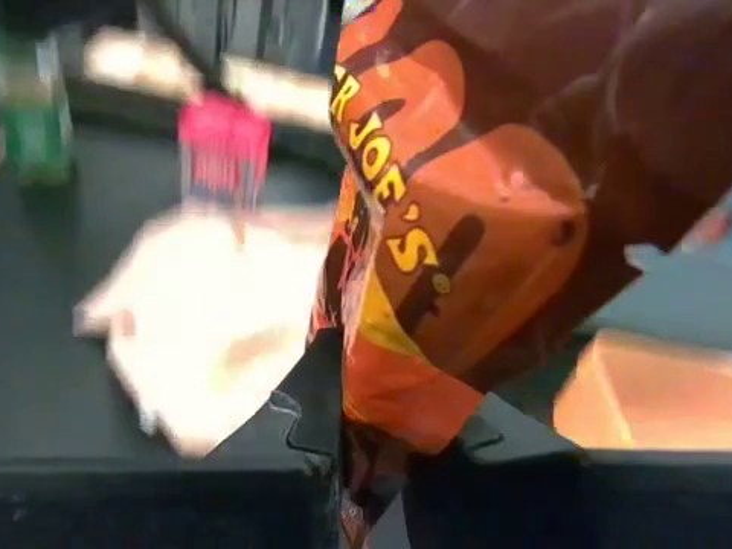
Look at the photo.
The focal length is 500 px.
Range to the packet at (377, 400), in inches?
About 2.6 in.
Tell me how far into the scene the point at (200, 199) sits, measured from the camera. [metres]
It's roughly 0.407 m from the lens.
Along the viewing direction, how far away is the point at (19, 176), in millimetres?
Looks like 395 mm.
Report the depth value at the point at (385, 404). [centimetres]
Around 6.6 cm.
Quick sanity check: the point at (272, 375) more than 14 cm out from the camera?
yes
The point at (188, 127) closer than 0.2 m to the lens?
no
